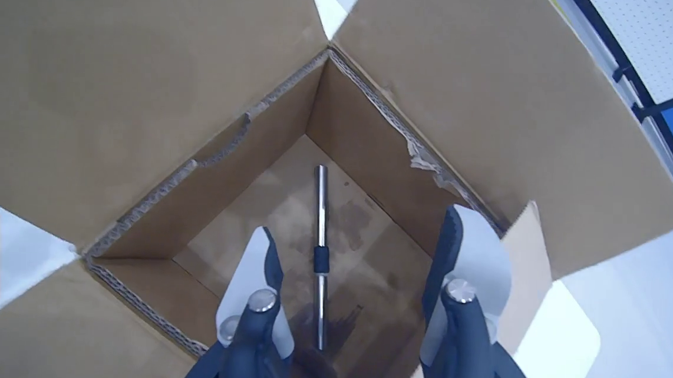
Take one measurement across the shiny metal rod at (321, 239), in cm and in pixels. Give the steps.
Real span ≈ 22.2 cm
Edge pixels: (321, 165), (321, 350)
Span in pixels = 350 - 165 = 185 px
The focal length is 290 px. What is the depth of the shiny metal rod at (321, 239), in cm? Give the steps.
Depth = focal length * real span / span in pixels = 290 * 22.2 / 185 = 34.8 cm
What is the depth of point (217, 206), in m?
0.305
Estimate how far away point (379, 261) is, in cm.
38.0
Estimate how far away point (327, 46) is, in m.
0.238
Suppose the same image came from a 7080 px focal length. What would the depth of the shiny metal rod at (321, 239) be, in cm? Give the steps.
Depth = focal length * real span / span in pixels = 7080 * 22.2 / 185 = 849.6 cm
